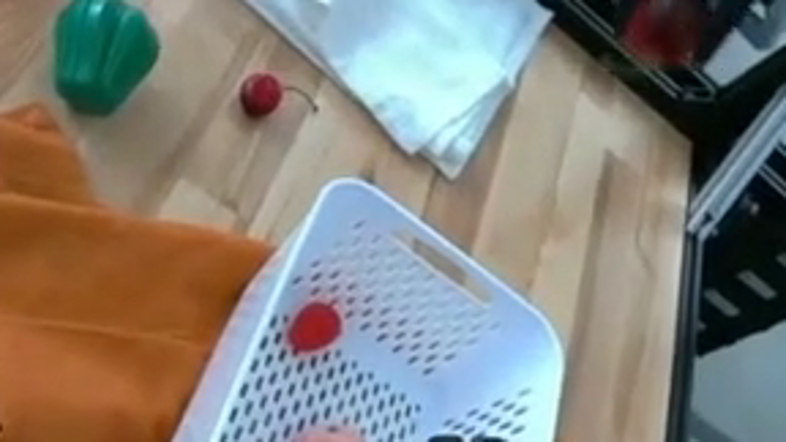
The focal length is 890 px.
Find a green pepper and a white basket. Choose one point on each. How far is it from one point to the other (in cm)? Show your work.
Green pepper: pixel (107, 39), depth ≈ 41.6 cm
White basket: pixel (440, 364), depth ≈ 47.7 cm
Difference in the image plane ≈ 22.3 cm
Depth difference = 47.7 − 41.6 = 6.1 cm
Total distance = √(difference in the image plane² + depth difference²) = √(22.3² + 6.1²) = 23.1 cm
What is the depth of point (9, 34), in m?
0.43
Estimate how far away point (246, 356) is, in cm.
32.7
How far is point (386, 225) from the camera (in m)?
0.41
